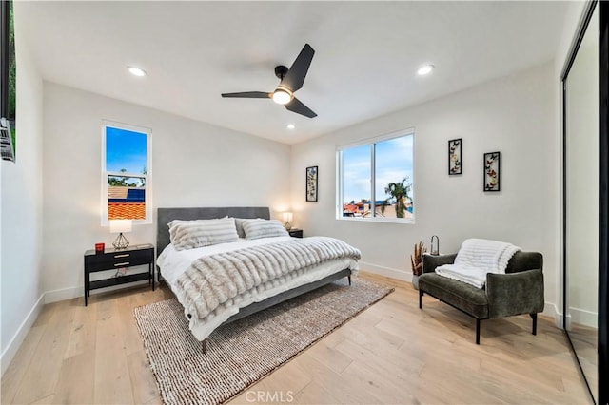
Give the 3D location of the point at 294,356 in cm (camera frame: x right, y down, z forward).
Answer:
(-8, 127, 185)

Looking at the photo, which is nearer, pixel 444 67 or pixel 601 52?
pixel 601 52

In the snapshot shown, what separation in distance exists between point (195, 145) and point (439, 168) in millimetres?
4016

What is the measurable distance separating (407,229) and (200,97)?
12.1ft

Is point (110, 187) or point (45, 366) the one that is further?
point (110, 187)

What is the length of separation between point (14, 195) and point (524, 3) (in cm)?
436

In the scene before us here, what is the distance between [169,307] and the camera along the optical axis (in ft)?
8.80

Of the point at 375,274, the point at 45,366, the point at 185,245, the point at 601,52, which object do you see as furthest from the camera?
the point at 375,274

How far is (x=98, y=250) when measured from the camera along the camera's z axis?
2.89 m

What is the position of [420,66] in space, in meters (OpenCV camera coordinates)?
(1.26, -1.49, 2.46)

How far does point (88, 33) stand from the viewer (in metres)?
1.99

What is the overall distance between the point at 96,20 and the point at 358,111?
3171 mm

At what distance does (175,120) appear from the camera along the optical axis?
3.80m

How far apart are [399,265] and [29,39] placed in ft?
16.6

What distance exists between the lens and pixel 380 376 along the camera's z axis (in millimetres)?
1642

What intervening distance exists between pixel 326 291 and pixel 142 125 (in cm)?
375

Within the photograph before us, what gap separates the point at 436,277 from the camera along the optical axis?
2.48 metres

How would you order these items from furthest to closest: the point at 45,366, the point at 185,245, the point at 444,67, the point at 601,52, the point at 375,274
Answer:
the point at 375,274, the point at 185,245, the point at 444,67, the point at 45,366, the point at 601,52

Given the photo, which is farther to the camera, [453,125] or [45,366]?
[453,125]

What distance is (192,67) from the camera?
2.48 meters

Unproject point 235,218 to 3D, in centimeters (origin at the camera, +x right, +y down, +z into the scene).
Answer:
(-134, 31, 438)

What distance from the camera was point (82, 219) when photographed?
302 centimetres

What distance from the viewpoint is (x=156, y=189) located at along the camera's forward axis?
362 centimetres
